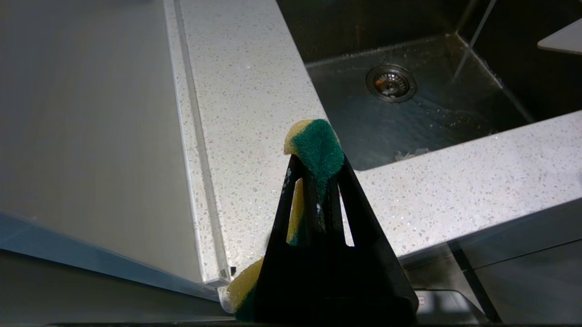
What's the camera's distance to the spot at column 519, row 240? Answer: approx. 700 mm
